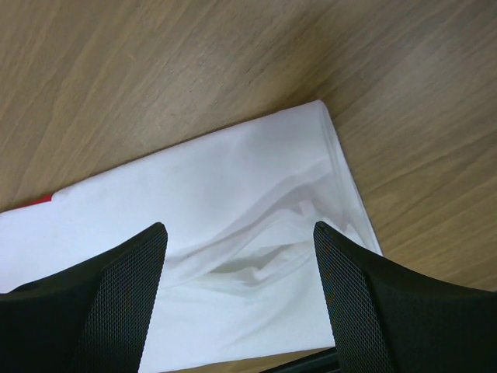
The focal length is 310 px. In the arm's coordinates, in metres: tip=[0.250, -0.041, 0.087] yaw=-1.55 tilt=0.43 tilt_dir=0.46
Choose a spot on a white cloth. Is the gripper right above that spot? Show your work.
White cloth: pixel (238, 194)
Where the gripper would land: (260, 170)
Error right in the picture ~ -0.017 m
Error up in the picture ~ -0.022 m
Picture right, in the arm's axes = (cos(yaw), sin(yaw)) = (cos(-1.55), sin(-1.55)) = (0.021, -1.000)
Picture up, in the arm's axes = (-sin(yaw), cos(yaw)) = (1.000, 0.021)
Move = error right * picture right + error up * picture up = -0.017 * (0.021, -1.000) + (-0.022) * (1.000, 0.021) = (-0.022, 0.017) m
New position = tip + move = (0.250, -0.041) + (-0.022, 0.017) = (0.228, -0.024) m
Length of the move = sqrt((-0.022)**2 + 0.017**2) = 0.028 m
Lined up (within 0.02 m)? 0.028 >= 0.02, so no
